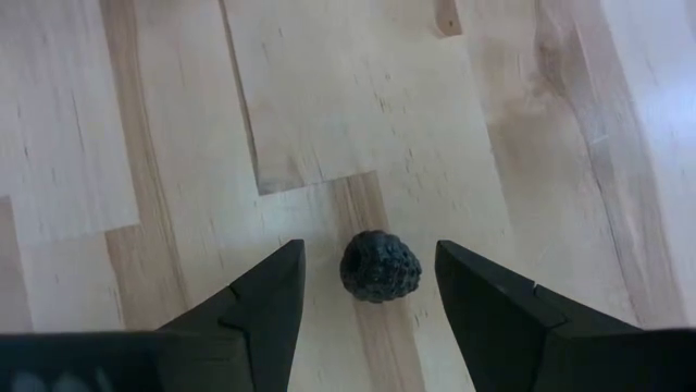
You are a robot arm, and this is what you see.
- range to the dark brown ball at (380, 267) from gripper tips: 0.4 cm
